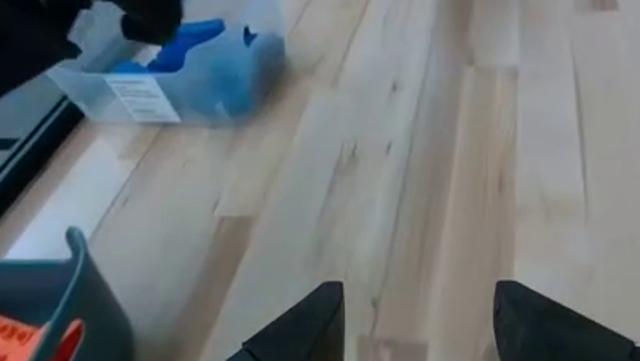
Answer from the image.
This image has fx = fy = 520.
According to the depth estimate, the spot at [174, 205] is 40.4 centimeters from the camera.
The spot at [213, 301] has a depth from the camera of 33.0 centimeters.
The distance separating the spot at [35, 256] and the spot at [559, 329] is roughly 40.7 centimeters.
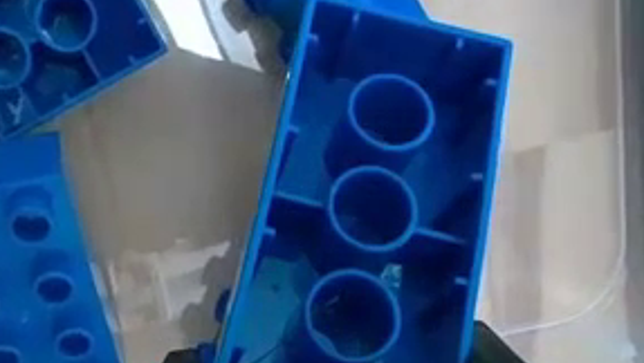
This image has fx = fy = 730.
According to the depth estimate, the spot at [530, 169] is 21.2 centimeters from the camera.
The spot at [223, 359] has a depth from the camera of 8.9 centimeters.
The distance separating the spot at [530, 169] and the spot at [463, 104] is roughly 10.6 centimeters.
